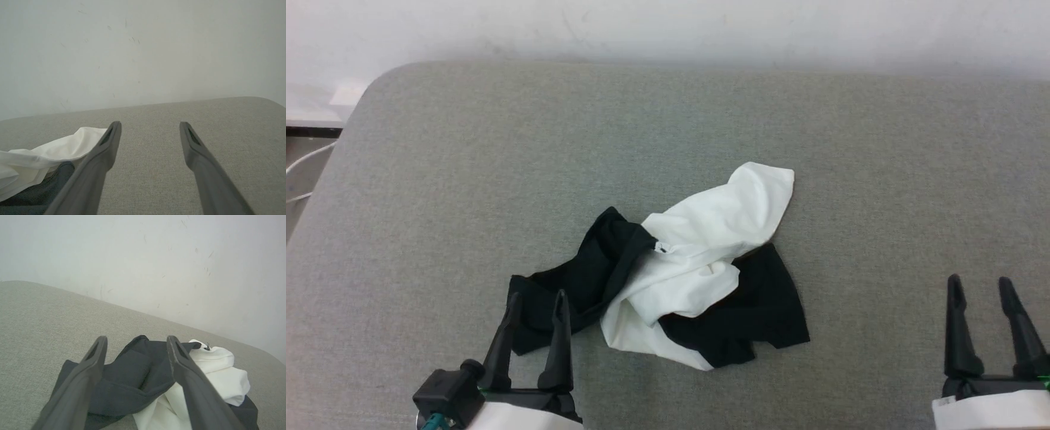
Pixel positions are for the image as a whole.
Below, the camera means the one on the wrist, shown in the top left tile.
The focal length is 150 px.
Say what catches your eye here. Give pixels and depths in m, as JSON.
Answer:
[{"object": "white cloth", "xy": [6, 167], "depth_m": 0.202}]

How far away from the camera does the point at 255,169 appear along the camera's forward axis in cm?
21.8

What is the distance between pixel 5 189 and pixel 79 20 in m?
0.526

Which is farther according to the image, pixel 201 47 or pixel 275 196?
pixel 201 47

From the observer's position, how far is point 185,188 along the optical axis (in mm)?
212

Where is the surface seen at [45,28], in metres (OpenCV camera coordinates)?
(-0.362, -0.291, 0.548)

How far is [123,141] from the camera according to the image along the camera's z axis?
1.049 ft

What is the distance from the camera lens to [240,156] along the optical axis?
0.796 feet

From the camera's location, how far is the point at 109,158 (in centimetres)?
8.3

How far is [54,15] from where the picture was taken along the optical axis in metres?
0.522

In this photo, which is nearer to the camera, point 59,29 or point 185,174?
point 185,174

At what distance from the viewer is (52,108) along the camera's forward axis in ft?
2.383

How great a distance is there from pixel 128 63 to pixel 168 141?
37.6 cm

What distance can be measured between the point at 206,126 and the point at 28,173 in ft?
1.112

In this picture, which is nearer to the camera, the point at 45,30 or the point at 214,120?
the point at 214,120

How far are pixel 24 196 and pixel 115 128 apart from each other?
230 millimetres

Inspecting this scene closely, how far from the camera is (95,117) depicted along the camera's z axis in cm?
45.6

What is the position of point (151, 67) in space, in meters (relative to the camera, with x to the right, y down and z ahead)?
(0.033, -0.156, 0.567)
